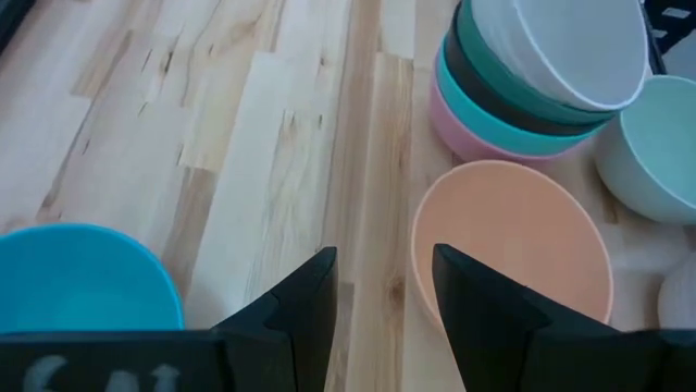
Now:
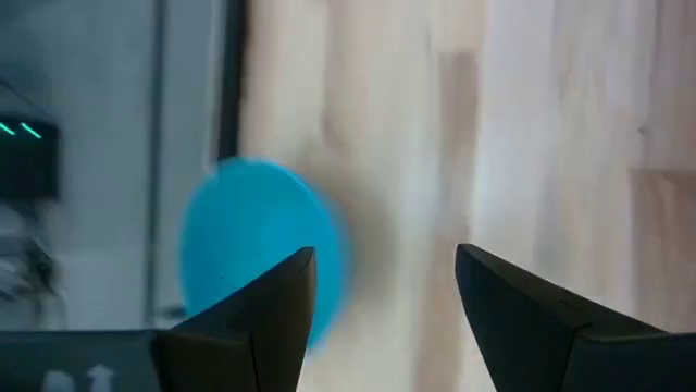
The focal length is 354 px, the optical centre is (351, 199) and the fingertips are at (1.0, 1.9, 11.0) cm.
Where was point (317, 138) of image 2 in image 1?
[27, 218]
